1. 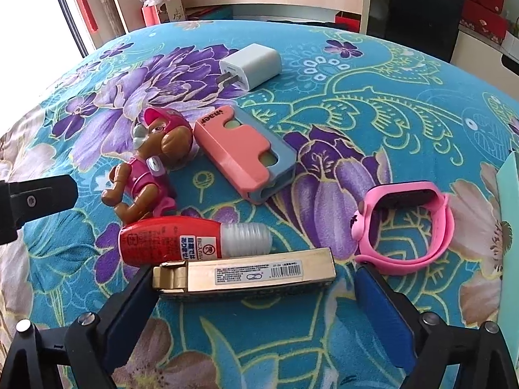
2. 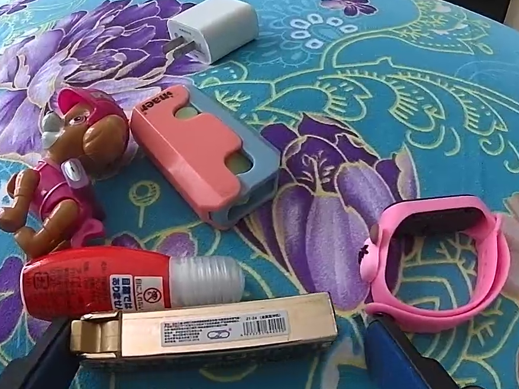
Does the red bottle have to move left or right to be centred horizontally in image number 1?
right
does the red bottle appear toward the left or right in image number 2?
left
